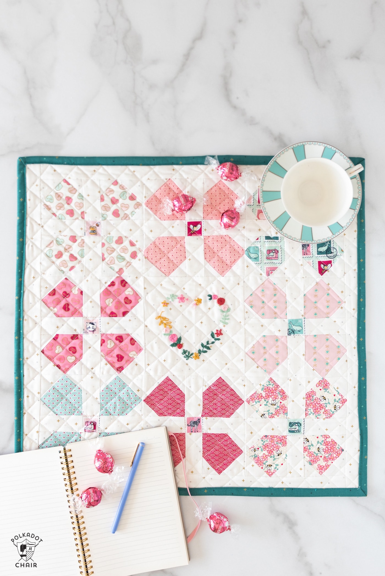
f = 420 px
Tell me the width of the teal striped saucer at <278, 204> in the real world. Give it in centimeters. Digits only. 14.0
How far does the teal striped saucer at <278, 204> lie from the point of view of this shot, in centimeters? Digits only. 58.1
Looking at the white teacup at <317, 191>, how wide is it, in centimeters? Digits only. 9.7
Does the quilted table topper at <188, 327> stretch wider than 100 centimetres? No
